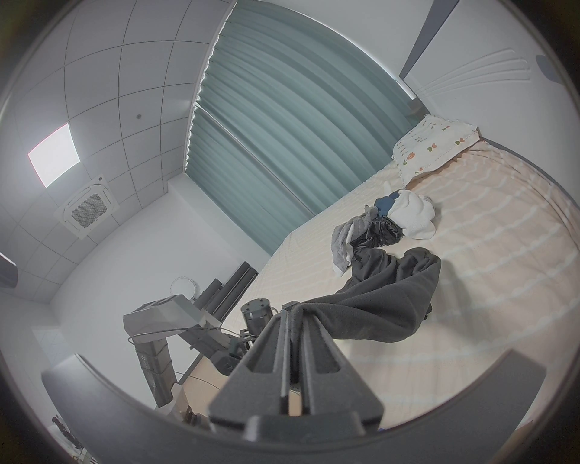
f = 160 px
### Which has the larger depth value, the surface at 291,247 or the surface at 162,169? Reply in plain English.
The more distant is the surface at 162,169.

### Depth to the surface at 355,124, please. Give it in m. Reply in plain English.
It's 1.26 m away.

### Compute the depth of the surface at 384,104 in camera coordinates. Give it in m. Reply in plain English.
The surface at 384,104 sits about 1.02 m away.

### Judging from the image, how far is the surface at 291,247 from the surface at 413,121, in m? Reply in plain English.
~1.68 m

### Say how far the surface at 162,169 is from the surface at 355,124. Give it in m. Reply in plain English.
About 3.27 m, straight-line.

